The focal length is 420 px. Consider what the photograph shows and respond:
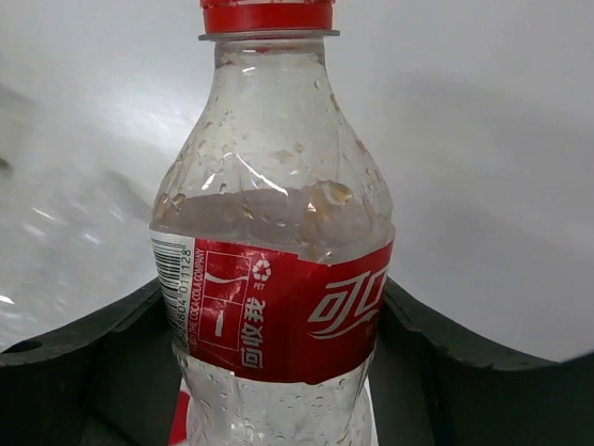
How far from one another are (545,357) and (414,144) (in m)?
0.151

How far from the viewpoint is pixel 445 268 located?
0.255 m

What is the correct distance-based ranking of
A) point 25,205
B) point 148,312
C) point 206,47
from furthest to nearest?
point 25,205
point 206,47
point 148,312

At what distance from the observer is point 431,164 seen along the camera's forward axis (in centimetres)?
24.9

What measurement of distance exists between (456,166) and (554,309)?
10.2cm

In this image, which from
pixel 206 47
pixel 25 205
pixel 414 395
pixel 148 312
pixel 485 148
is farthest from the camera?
pixel 25 205

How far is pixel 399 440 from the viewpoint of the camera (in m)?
0.084

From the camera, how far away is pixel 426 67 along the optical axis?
0.794 feet

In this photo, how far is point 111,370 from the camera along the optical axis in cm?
7.5

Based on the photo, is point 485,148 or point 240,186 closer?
point 240,186

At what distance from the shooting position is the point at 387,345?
0.098m

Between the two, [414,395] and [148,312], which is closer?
[414,395]

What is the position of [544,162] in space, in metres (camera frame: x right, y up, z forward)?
(0.141, 0.034, 0.238)

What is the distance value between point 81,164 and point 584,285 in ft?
1.086

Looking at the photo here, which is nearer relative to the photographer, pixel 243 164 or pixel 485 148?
pixel 243 164

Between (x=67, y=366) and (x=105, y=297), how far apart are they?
26.2cm

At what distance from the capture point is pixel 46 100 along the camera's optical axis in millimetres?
288

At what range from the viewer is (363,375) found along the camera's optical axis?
10.9cm

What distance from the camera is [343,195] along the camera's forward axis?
8.8 cm

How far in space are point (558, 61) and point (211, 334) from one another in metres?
0.243

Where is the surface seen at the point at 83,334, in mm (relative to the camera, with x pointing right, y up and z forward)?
(-42, -22, 83)

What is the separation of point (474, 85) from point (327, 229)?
19.9 centimetres

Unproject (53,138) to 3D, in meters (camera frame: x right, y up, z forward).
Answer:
(-0.172, 0.060, 0.291)
